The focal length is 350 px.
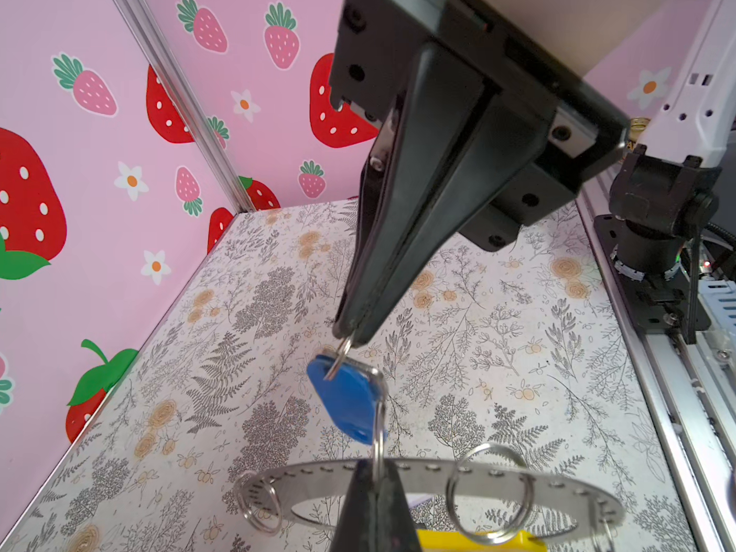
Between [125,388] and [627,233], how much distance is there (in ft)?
2.418

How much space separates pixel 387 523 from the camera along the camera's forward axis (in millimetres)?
72

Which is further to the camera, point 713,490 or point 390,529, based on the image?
point 713,490

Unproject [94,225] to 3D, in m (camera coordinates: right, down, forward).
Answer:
(-0.444, -0.077, 0.584)

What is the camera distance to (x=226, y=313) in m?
0.616

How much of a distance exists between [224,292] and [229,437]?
0.284 m

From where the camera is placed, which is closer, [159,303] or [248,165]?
[159,303]

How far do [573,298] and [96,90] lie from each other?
2.627 feet

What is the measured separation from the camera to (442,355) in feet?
1.459

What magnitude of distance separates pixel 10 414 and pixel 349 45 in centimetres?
63.1

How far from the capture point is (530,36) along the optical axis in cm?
11.0

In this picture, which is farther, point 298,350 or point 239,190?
point 239,190

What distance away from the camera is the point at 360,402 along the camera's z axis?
10.9 centimetres

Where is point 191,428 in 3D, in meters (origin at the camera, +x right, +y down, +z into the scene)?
(-0.235, 0.189, 0.474)

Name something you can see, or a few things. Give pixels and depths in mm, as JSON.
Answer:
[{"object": "blue-tagged key", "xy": [346, 399], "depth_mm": 111}]

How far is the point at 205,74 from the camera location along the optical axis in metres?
0.718

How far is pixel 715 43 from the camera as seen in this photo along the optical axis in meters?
0.300

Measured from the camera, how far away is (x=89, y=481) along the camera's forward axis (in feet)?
1.507
